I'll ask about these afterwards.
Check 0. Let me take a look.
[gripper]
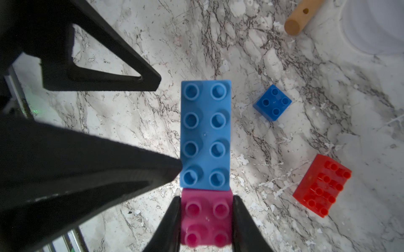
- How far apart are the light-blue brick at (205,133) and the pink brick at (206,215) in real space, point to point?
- 4.3 cm.
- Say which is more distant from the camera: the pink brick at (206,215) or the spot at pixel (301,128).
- The spot at pixel (301,128).
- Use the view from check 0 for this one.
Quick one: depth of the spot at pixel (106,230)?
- 21.8 cm.
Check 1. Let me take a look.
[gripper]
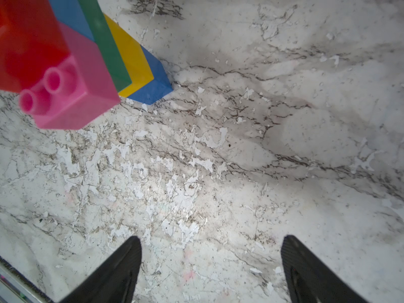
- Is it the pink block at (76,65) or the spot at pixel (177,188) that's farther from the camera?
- The spot at pixel (177,188).
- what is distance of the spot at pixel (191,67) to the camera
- 17.6 cm.
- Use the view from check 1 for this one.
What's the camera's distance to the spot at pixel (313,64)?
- 15.1 cm.
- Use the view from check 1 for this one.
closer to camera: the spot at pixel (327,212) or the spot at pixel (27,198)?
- The spot at pixel (327,212).
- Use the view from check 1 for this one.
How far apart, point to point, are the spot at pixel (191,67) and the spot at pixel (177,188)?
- 12.0 cm.
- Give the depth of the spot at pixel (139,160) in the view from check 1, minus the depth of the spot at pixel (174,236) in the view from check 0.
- 12.6 cm.
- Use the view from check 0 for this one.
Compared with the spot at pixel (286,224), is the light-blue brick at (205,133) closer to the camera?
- Yes.
